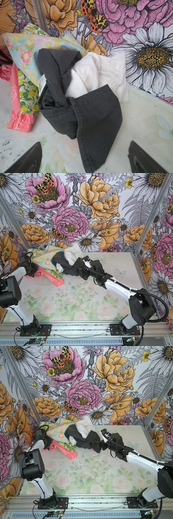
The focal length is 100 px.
Prompt: How far is the cloth @ (15, 108) laterally from where the fingertips are? Answer in a sentence.
Response: My estimate is 0.217 m to the left.

Prompt: Depth estimate for the cloth @ (15, 108), please. Tell me briefly.
Response: Estimated at 0.305 m.

